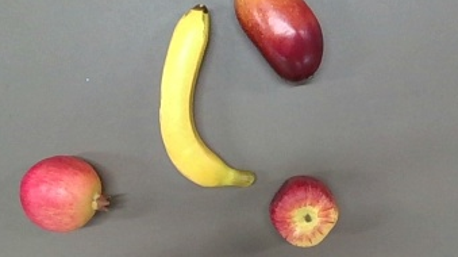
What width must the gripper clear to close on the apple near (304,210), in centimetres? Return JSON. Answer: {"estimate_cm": 6.4}
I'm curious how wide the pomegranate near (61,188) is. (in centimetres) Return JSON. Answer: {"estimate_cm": 7.7}
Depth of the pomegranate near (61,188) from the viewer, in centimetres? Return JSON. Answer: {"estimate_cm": 50.6}
